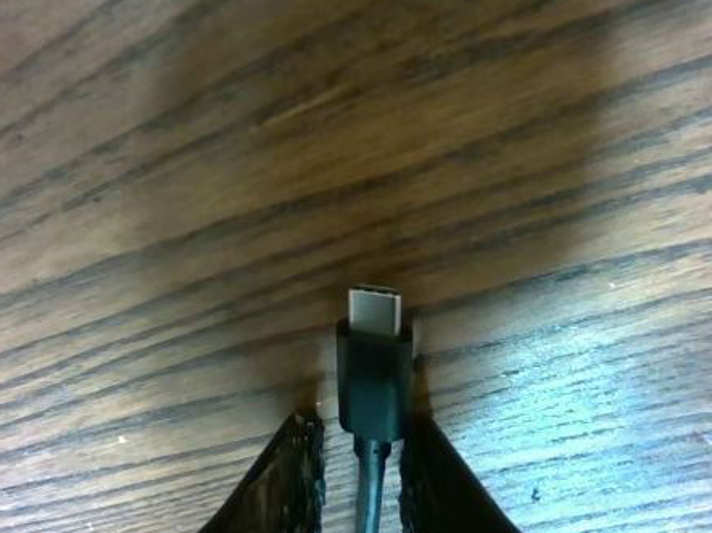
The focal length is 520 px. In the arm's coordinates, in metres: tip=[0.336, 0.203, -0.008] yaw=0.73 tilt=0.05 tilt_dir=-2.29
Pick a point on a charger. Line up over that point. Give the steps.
Charger: pixel (374, 359)
Spot straight below the gripper: (371, 444)
Gap right in the picture ≈ 0.000 m
Gap up in the picture ≈ 0.021 m
Picture right, in the arm's axes = (cos(yaw), sin(yaw)) = (cos(0.73), sin(0.73)) = (0.745, 0.667)
Picture up, in the arm's axes = (-sin(yaw), cos(yaw)) = (-0.667, 0.745)
Move = gap right × picture right + gap up × picture up = 0.000 × (0.745, 0.667) + 0.021 × (-0.667, 0.745) = (-0.014, 0.016) m
New position = tip + move = (0.336, 0.203) + (-0.014, 0.016) = (0.322, 0.219) m
Length of the move = √((-0.014)² + 0.016²) = 0.021 m
Already lined up (within 0.02 m)? 0.021 ≥ 0.02, so no
